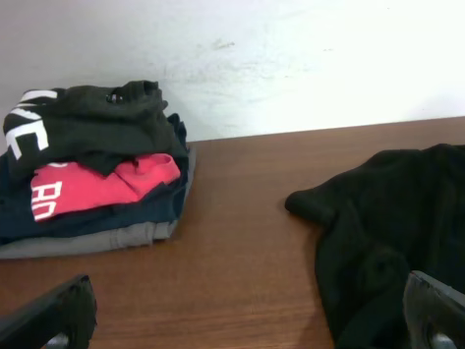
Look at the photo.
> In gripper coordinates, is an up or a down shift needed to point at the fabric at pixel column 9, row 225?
Shift down.
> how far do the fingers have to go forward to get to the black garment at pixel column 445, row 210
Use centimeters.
Roughly 22.9 centimeters.
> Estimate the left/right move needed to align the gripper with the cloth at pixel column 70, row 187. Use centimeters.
Maybe 20.5 centimeters to the left.
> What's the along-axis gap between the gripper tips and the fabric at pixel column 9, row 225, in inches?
9.0 inches in the pointing direction.
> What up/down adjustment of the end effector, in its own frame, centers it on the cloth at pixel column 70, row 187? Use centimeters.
It's 9.5 centimeters down in the gripper's frame.
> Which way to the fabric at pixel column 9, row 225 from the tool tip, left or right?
Left.
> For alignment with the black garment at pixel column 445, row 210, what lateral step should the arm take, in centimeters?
Roughly 21.5 centimeters to the right.
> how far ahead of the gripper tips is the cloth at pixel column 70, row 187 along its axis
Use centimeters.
24.6 centimeters from the fingertips.
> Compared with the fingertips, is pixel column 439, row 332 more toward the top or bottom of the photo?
Pixel column 439, row 332 is nearer the bottom of the photo than the fingertips.
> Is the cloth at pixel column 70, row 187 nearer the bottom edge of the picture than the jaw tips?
No.
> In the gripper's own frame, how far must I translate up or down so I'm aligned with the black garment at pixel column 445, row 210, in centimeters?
Move 11.5 centimeters down.
